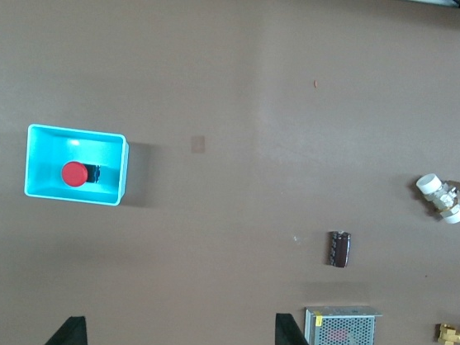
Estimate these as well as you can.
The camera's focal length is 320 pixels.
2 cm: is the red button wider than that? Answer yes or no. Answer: Yes.
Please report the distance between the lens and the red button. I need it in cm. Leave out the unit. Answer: 47.6
